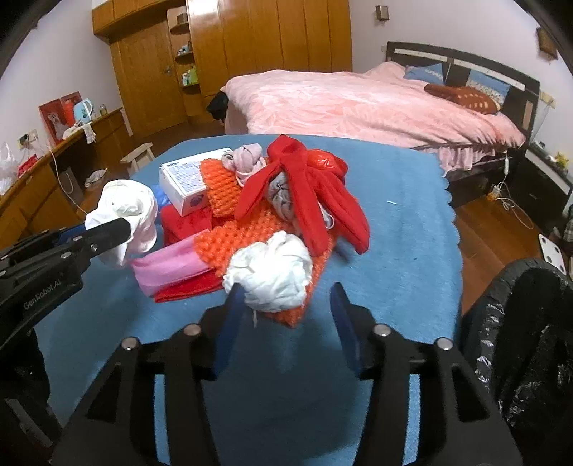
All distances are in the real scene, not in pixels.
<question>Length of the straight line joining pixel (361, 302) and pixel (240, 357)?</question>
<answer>Approx. 9.9 cm.</answer>
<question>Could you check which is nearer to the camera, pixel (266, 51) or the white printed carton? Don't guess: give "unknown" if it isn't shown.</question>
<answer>The white printed carton.</answer>
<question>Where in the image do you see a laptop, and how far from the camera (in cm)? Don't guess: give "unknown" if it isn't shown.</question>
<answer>unknown</answer>
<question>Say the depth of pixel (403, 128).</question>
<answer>Approx. 56.3 cm.</answer>
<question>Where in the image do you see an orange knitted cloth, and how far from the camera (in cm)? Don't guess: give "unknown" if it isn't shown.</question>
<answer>(244, 229), 19.1 cm</answer>
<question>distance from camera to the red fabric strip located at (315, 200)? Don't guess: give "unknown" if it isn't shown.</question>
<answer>Approx. 15.7 cm.</answer>
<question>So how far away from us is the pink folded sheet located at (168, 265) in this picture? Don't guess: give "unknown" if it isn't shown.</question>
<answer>Approx. 15.8 cm.</answer>
